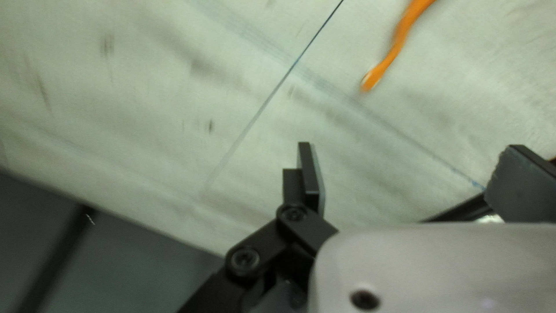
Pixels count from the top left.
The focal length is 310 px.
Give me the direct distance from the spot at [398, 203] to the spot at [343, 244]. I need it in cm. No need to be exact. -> 43 cm
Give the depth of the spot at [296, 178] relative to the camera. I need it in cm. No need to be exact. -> 13 cm
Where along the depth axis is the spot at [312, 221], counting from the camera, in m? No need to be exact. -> 0.10 m
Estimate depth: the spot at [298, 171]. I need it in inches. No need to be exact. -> 5 in
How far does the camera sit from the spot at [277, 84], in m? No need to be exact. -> 0.35 m
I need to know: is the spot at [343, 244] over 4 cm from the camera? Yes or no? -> yes
